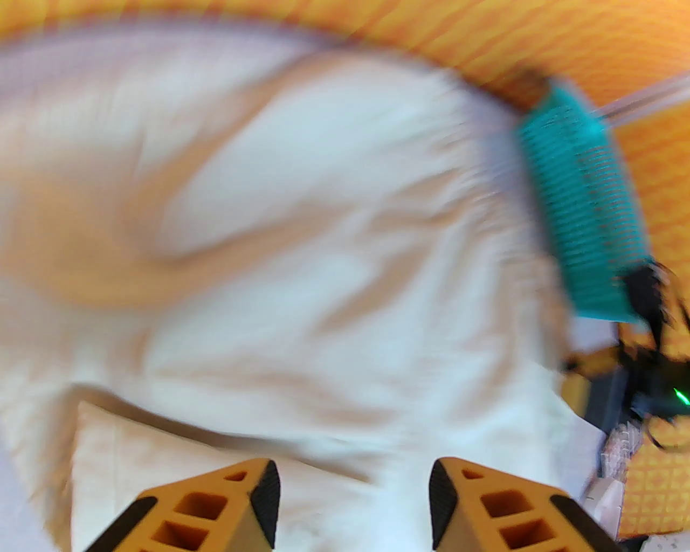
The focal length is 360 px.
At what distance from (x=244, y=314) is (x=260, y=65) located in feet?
0.62

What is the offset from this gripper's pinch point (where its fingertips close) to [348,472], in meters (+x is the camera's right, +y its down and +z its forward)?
(0.008, 0.073, 0.117)

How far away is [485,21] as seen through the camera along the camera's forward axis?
0.28 meters

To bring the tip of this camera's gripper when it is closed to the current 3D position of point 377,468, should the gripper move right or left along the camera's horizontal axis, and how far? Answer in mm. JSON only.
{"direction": "right", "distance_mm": 27}

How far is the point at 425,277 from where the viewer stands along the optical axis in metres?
0.28

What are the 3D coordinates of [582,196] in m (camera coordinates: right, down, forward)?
(0.292, -0.111, 0.356)

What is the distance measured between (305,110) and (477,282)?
0.679ft

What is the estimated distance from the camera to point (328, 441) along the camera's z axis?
0.21 meters

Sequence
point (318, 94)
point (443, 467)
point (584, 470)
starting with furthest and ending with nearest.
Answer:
point (584, 470)
point (318, 94)
point (443, 467)

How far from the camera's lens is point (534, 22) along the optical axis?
0.904 ft

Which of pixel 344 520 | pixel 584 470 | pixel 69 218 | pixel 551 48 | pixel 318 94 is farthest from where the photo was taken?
pixel 584 470

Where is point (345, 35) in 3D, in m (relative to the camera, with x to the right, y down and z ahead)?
(0.001, -0.252, 0.293)

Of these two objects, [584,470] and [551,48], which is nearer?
[551,48]

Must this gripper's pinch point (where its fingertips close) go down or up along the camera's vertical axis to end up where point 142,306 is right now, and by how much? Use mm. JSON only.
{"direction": "up", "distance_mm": 36}

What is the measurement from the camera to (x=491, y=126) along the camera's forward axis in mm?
393

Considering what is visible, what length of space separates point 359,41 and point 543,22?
0.741 feet

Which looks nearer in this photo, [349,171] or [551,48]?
[349,171]

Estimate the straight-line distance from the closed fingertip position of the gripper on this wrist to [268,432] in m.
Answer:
0.11

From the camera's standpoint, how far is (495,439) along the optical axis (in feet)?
0.92

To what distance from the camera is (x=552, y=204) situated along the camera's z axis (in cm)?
40.2

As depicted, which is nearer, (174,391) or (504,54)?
(174,391)

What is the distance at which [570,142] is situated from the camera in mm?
352

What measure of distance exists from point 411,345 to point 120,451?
0.20 metres

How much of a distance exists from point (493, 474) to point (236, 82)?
0.873 feet

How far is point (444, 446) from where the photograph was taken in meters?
0.25

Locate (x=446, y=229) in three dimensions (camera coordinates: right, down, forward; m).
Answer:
(0.087, -0.049, 0.300)

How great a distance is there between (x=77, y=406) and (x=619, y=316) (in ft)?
1.68
